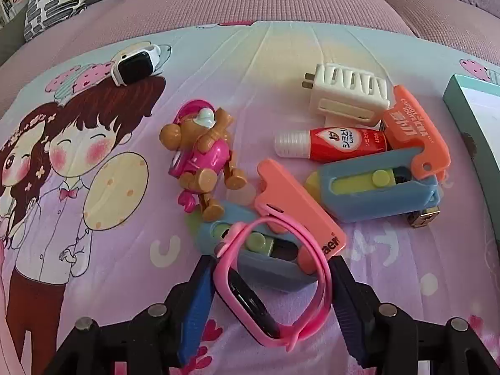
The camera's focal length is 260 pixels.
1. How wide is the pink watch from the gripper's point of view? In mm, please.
The pink watch has a width of 49 mm.
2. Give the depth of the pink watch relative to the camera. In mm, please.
The camera is separated from the pink watch by 108 mm.
